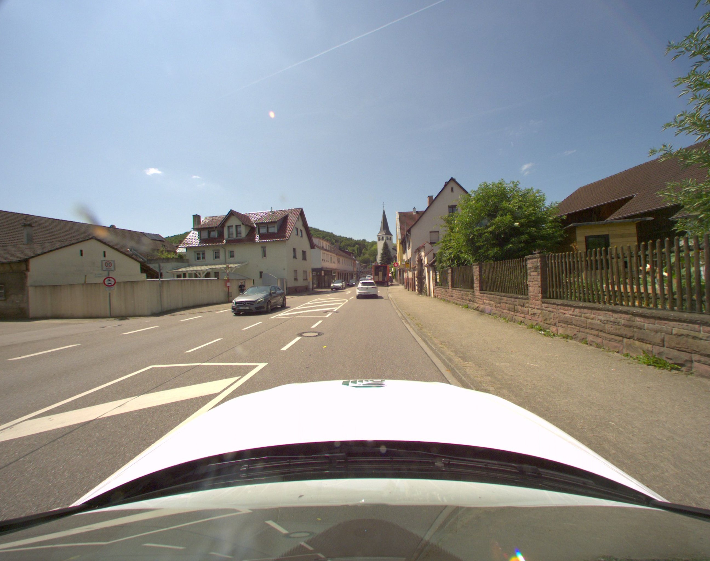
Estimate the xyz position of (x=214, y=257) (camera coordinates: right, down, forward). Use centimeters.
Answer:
(-1920, -274, 3494)

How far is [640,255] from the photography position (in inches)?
162

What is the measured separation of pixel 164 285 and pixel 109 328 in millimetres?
6122

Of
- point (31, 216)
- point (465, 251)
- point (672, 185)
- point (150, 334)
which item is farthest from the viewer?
point (31, 216)

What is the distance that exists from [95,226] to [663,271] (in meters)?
50.3

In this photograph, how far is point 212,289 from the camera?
20549 mm

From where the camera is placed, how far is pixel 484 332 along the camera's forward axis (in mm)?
6588

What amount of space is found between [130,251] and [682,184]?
45149mm

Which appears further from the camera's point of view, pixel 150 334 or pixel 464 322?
pixel 150 334

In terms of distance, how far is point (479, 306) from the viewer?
10011 mm

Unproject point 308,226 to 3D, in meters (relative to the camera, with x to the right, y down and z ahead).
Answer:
(-7.71, -7.78, 39.62)

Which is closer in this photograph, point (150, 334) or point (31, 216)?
point (150, 334)

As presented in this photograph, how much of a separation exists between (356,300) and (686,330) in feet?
55.9

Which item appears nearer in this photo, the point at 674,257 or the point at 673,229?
the point at 674,257

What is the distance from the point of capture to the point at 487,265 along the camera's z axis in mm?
9557

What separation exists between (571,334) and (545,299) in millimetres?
1027

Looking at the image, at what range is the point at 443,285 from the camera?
621 inches

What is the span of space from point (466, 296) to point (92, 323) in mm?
18699

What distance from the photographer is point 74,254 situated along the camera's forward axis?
1918cm

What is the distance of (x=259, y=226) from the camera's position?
3440 centimetres

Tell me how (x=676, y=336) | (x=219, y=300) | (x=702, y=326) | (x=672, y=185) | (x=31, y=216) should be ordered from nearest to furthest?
1. (x=702, y=326)
2. (x=676, y=336)
3. (x=672, y=185)
4. (x=219, y=300)
5. (x=31, y=216)

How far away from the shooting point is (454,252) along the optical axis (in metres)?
13.7

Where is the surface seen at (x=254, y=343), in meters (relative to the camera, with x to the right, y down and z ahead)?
(-2.62, 1.57, 6.59)
